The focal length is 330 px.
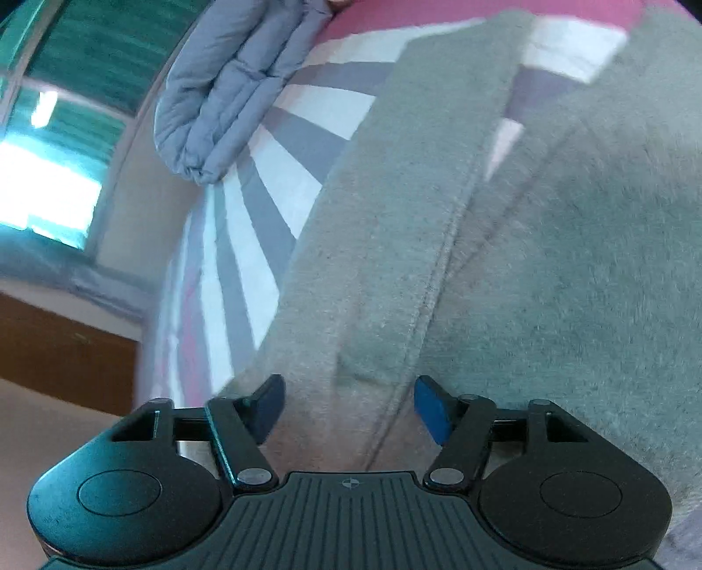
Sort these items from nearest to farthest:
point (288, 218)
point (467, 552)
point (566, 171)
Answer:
point (467, 552) < point (566, 171) < point (288, 218)

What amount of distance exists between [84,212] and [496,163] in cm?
198.2

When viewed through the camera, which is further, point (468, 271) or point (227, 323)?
point (227, 323)

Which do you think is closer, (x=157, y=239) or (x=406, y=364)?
(x=406, y=364)

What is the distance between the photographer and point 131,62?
1007 mm

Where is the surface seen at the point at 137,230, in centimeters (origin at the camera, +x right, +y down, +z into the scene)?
(-110.9, -37.6, 145.3)

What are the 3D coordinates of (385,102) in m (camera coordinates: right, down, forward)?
(0.028, -0.147, 0.210)

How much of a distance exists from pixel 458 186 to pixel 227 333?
0.29 metres

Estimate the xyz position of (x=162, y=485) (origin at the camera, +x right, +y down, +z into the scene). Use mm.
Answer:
(-35, 35, 48)

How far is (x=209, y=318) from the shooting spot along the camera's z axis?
421 mm

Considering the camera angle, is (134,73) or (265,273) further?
(134,73)

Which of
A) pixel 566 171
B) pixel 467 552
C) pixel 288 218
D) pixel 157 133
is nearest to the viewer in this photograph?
pixel 467 552

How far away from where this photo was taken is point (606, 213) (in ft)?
0.32

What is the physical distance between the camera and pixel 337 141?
286 mm

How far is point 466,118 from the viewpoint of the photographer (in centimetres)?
15.3

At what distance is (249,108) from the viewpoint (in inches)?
23.90

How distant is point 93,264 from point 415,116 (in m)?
1.94

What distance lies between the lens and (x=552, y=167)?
4.77 inches

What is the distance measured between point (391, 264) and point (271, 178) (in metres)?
0.30

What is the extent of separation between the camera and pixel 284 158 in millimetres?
384

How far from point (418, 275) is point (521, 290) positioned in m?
0.05

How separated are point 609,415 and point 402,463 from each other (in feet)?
0.28

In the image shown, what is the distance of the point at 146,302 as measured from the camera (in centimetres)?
156.7
